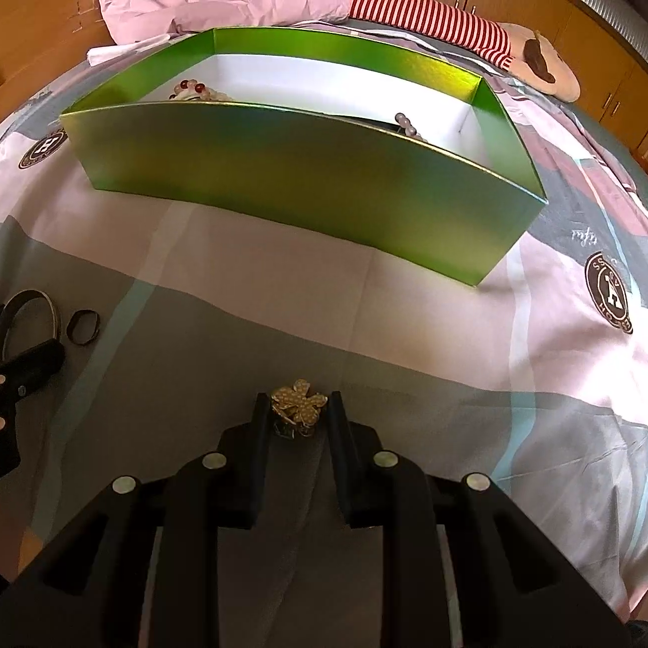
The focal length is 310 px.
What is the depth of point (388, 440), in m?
0.121
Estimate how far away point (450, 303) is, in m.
0.150
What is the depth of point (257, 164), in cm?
13.1
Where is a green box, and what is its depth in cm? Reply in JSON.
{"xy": [448, 210], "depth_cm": 11.9}
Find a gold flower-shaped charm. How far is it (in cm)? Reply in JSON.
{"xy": [293, 404], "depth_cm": 11.6}
